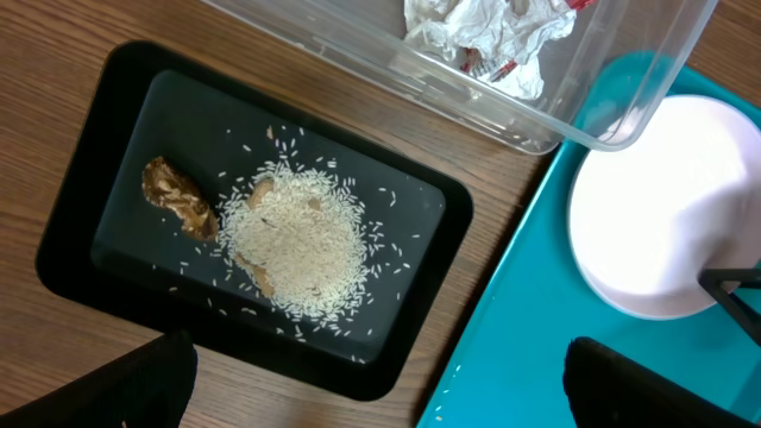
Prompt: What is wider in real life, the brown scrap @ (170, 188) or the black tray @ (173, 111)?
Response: The black tray

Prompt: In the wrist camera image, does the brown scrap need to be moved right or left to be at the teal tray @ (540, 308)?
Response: Right

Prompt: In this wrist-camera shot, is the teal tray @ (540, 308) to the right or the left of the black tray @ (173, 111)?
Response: Right

